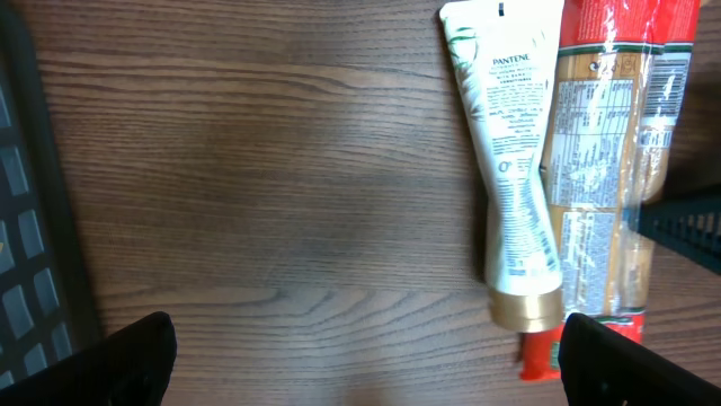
Measured from the camera, pixel (281, 324) is 29 cm away.
The Euclidean distance from pixel (445, 332) to pixel (255, 238) measures 17 cm.
Relative to the camera, pixel (445, 367) sits at a depth of 30 cm.
The distance from the camera to pixel (669, 183) is 27 cm.
